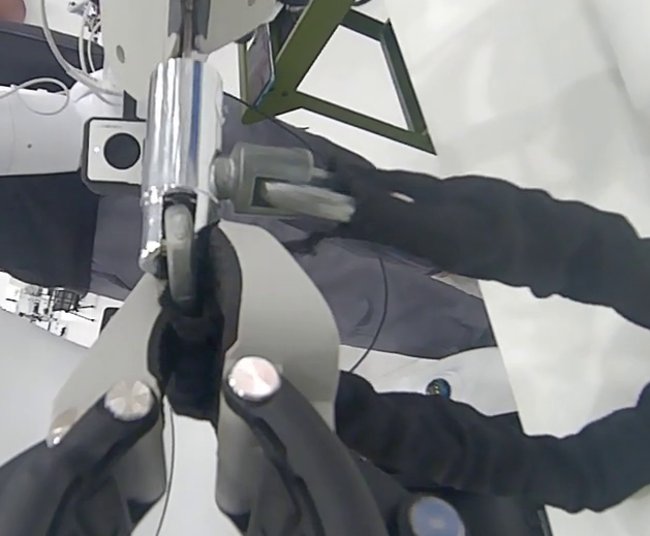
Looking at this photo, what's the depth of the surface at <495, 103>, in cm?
approximately 38.6 centimeters
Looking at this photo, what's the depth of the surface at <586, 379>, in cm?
approximately 29.6 centimeters
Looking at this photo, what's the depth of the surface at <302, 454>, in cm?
approximately 7.5 centimeters
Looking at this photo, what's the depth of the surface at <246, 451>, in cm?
approximately 8.2 centimeters
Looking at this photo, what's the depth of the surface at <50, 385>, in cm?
approximately 33.5 centimeters
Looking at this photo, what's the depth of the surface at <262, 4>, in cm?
approximately 14.5 centimeters
